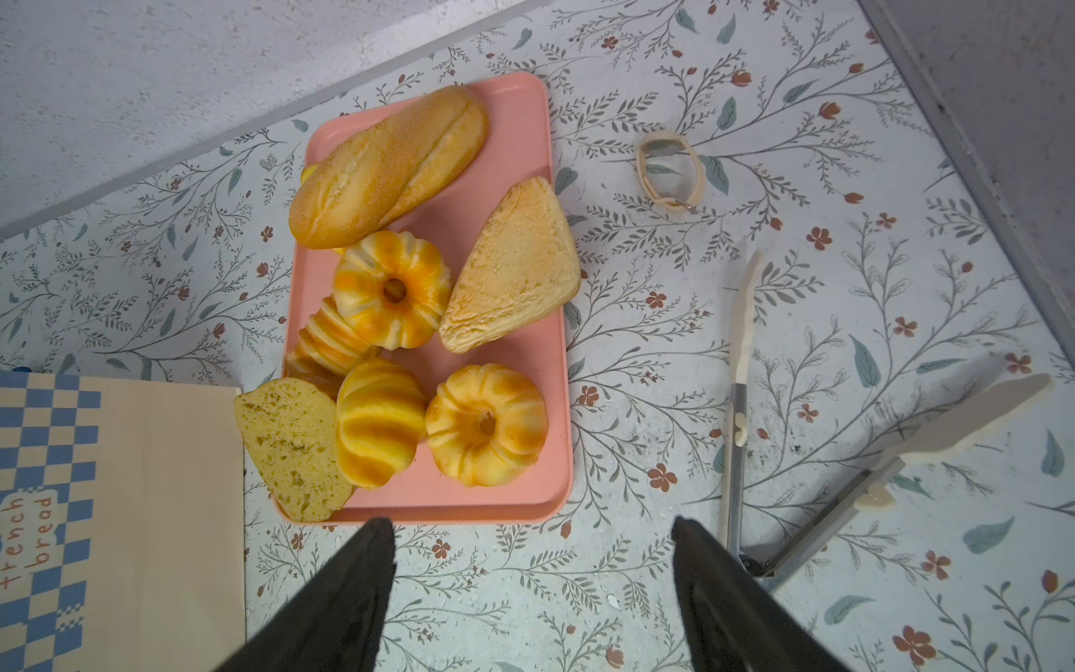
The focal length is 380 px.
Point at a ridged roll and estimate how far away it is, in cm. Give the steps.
Pixel: (378, 421)
Opposite edges: (335, 421), (424, 424)
Apparent size = √((424 - 335)² + (424 - 421)²) = 89 px
Actual size ≈ 6.1 cm
Distance from the camera = focal length × actual size / apparent size = 380 × 6.1 / 89 = 26.0 cm
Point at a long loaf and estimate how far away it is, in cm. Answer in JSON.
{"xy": [389, 174], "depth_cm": 30.8}
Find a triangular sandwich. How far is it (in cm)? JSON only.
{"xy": [511, 267], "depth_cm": 28.3}
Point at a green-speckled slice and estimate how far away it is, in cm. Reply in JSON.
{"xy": [291, 443], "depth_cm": 29.9}
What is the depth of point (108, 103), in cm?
43.6
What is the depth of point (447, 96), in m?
0.327
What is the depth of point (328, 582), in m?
0.070
